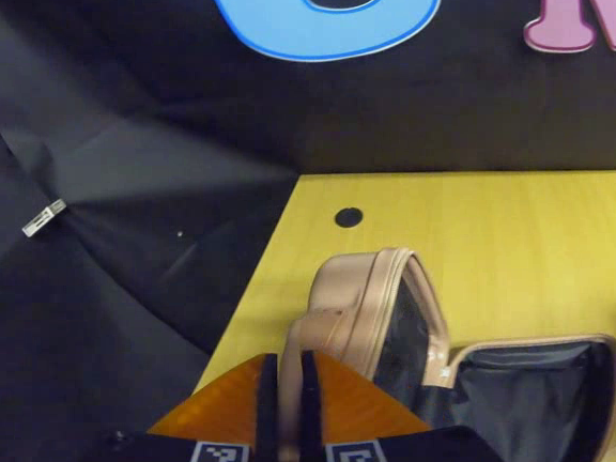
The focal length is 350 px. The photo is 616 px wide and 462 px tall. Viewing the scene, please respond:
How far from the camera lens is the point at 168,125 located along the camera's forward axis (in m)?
0.59

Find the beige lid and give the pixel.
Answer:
(369, 304)

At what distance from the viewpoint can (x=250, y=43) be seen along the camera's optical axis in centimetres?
42.2

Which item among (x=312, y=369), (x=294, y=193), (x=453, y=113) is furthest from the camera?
(x=294, y=193)

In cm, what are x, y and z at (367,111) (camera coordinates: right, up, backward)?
(10.1, 22.3, -53.1)

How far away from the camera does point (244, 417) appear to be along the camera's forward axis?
0.09 metres

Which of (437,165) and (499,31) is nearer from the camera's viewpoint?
(499,31)

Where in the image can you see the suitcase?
(460, 363)

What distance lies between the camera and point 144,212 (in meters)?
0.63

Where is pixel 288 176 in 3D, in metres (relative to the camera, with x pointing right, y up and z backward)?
(-0.042, 0.132, -0.728)

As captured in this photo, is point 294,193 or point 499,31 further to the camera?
point 294,193

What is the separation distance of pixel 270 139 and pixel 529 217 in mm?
506

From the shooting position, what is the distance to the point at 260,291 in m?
0.56

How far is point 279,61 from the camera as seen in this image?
0.46 m

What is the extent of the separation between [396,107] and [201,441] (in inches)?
21.75

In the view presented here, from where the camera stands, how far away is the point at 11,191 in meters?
0.45

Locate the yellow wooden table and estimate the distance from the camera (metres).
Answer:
[545,234], 0.479 metres

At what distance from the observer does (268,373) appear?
0.13m

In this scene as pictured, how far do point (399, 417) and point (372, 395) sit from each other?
0.02 metres
